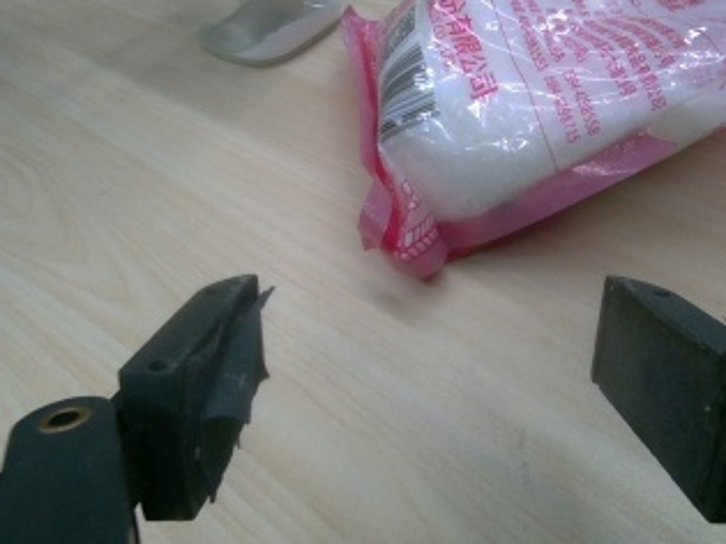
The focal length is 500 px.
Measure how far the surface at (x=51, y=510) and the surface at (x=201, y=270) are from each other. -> 13.4 centimetres
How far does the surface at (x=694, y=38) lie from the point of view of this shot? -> 12.5 centimetres
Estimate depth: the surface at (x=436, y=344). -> 14.7 centimetres
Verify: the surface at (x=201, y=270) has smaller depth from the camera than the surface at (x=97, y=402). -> no
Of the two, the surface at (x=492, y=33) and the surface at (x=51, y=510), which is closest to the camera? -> the surface at (x=51, y=510)
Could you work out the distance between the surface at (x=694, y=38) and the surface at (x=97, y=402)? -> 15.5 centimetres
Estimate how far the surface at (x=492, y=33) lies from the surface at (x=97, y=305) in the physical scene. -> 15.7 centimetres
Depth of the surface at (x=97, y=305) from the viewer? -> 17.8 centimetres
